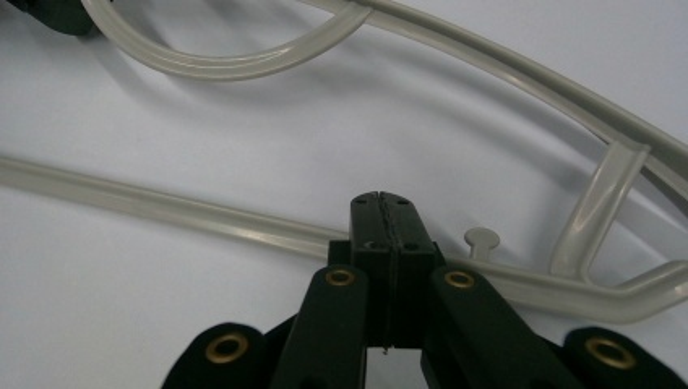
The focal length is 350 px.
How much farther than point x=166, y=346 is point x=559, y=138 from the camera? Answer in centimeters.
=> 2.2 cm.
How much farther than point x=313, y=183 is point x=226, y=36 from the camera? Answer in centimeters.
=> 3.2 cm.
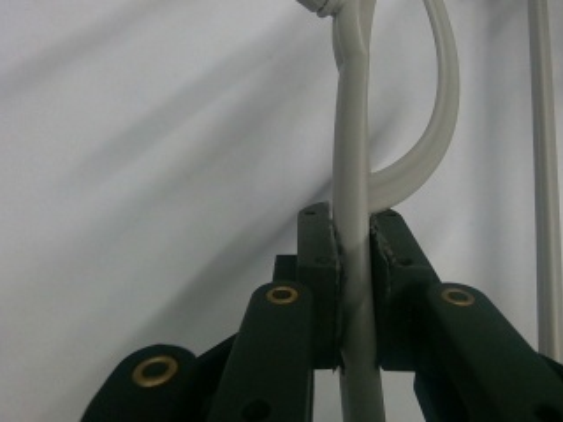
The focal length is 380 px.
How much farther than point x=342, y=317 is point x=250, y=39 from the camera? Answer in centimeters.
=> 12.0 cm.
